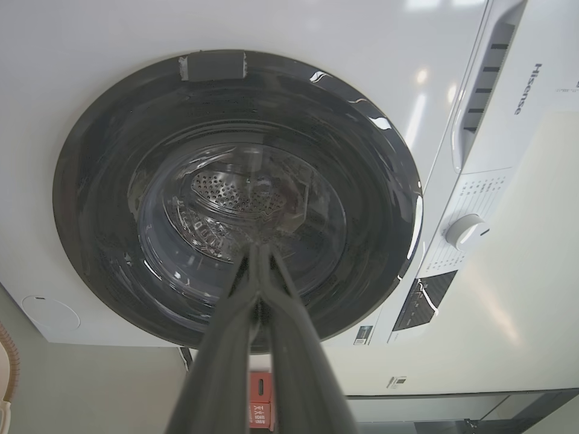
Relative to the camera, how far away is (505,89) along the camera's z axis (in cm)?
33.3

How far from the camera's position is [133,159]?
0.328 metres

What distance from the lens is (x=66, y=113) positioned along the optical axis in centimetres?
31.2

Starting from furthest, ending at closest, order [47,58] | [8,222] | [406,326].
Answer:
[406,326]
[8,222]
[47,58]

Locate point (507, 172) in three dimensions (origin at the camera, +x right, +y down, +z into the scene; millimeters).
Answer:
(291, -60, 407)

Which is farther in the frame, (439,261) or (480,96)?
(439,261)

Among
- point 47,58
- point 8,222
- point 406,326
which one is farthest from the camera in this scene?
point 406,326

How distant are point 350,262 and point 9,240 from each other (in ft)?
1.786

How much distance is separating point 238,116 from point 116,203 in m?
0.203

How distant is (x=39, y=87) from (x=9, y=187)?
16.9 cm

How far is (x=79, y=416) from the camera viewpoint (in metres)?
0.681

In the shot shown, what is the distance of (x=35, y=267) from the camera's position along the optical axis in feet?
1.485

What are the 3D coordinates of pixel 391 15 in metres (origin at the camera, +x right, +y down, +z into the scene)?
(0.100, -0.198, 0.284)

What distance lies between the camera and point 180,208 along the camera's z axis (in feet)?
1.366

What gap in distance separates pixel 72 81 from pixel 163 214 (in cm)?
19.9

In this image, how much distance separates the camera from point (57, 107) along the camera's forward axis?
0.308 m

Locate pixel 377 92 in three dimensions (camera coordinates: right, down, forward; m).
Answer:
(0.096, -0.137, 0.324)

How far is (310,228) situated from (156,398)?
3.352 feet

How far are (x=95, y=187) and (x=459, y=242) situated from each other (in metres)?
0.514

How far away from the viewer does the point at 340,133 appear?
32.2 cm

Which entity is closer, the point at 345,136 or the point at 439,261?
the point at 345,136

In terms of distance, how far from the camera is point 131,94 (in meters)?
0.279
